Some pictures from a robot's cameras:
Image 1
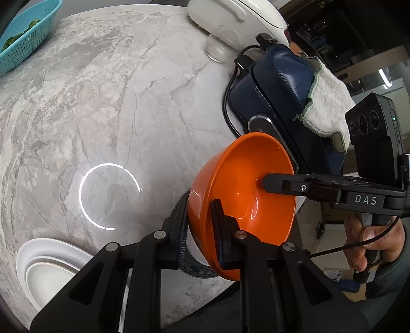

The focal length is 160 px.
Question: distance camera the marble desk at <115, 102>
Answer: around 0.217 metres

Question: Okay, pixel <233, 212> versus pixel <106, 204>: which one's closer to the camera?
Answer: pixel <233, 212>

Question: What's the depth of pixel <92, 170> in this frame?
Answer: around 0.187 metres

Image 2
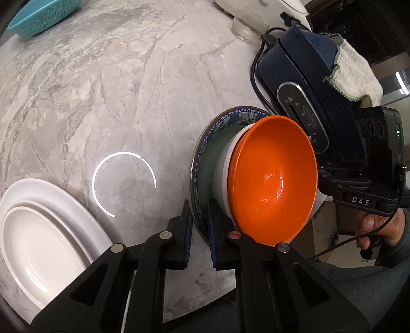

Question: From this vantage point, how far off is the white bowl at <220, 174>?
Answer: around 0.108 metres

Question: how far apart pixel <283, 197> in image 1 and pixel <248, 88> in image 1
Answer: around 0.204 metres

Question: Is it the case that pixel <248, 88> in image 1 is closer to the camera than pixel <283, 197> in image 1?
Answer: no

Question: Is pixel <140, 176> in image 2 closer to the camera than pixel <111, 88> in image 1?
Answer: yes

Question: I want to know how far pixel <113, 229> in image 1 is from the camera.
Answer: around 0.186 metres

